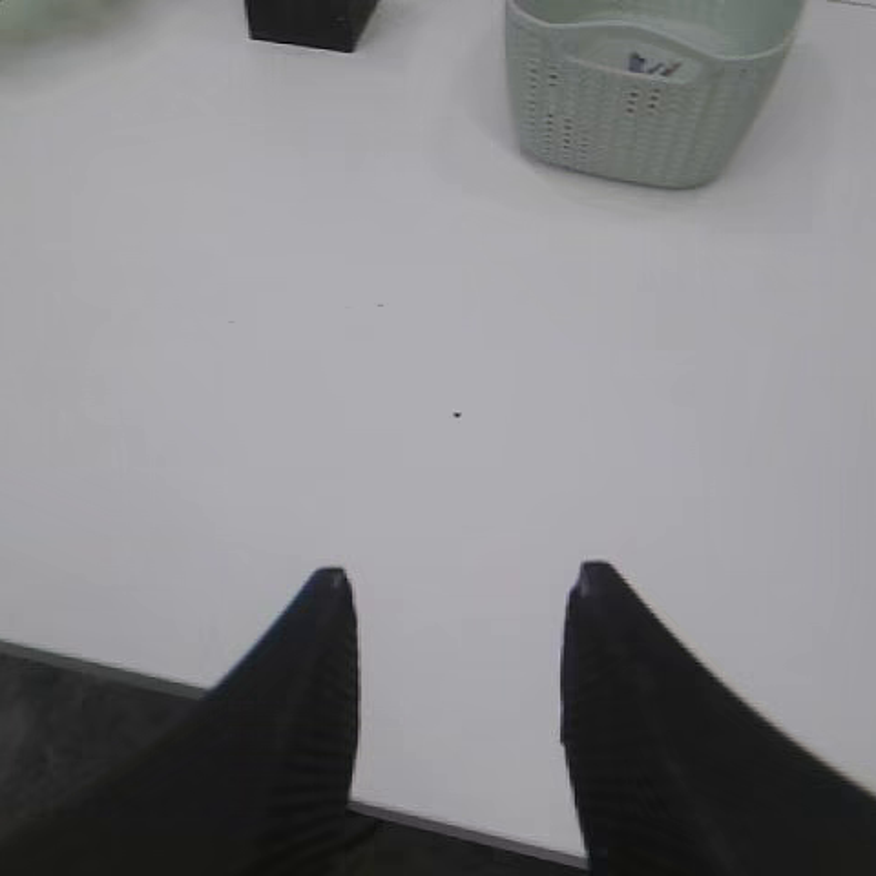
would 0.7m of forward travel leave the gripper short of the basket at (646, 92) No.
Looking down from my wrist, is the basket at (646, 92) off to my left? No.
